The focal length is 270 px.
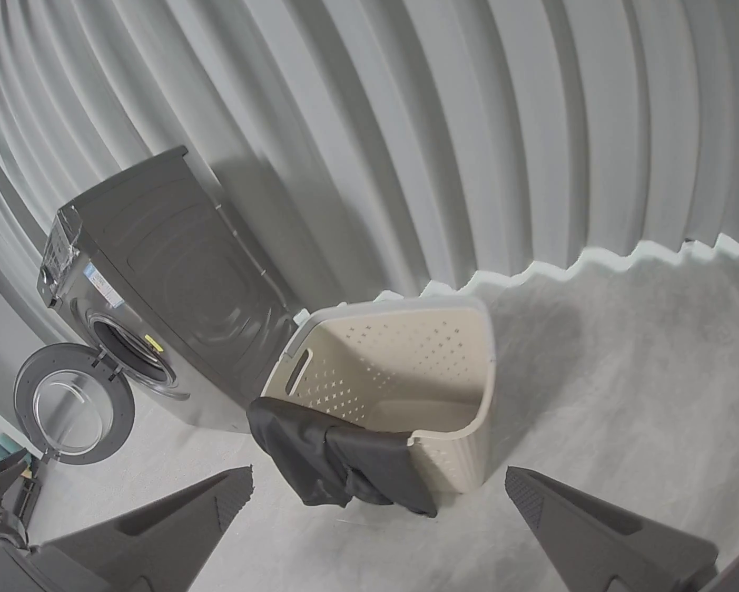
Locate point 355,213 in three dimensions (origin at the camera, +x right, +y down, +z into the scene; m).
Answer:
(-0.049, -0.287, 0.943)

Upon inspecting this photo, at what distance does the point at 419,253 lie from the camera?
98.6cm

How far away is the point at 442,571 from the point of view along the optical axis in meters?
0.36

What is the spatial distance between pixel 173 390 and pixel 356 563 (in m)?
0.75

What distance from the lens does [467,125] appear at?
681 millimetres

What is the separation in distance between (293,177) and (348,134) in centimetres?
22.3

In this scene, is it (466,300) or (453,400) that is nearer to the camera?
(466,300)

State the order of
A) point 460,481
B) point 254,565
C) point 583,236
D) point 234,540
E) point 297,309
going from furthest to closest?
point 297,309, point 583,236, point 234,540, point 254,565, point 460,481

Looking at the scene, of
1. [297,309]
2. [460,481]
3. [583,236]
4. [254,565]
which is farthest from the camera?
[297,309]

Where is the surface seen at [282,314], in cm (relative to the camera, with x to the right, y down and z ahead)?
(-30.2, 6.0, 92.8)

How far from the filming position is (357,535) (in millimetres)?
478

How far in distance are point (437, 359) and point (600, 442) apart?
0.42 metres

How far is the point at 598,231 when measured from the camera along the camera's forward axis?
2.543 feet

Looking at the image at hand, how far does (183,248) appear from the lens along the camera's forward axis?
2.023 ft

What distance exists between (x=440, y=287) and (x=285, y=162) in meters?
0.69

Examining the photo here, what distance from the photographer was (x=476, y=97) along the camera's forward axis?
61.0cm

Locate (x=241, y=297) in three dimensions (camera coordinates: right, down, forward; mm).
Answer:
(-377, -3, 768)

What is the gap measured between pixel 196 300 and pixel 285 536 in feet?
2.14

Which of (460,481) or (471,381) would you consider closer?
(460,481)

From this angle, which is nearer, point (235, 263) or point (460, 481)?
point (460, 481)

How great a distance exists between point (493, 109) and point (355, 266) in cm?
68.4

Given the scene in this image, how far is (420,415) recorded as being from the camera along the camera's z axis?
2.191 ft

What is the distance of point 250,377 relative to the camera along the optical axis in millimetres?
728
